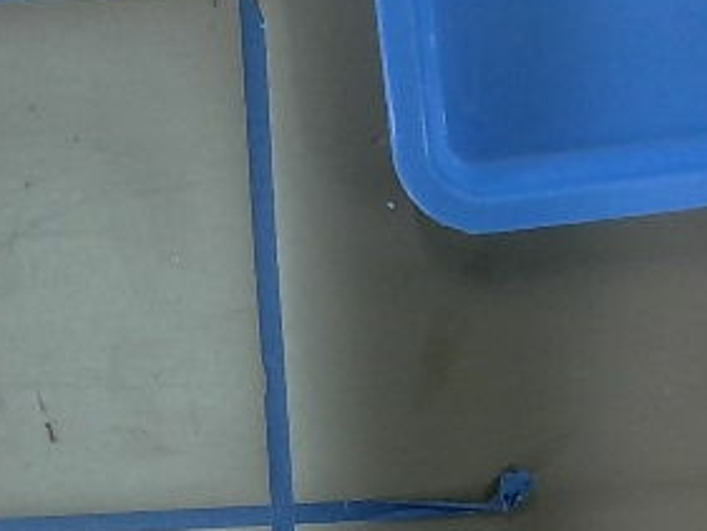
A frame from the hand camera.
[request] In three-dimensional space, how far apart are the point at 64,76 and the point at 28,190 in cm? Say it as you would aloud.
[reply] five centimetres
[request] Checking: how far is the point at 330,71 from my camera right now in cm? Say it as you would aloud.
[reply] forty-nine centimetres
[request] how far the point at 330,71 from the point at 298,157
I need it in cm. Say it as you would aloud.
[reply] four centimetres
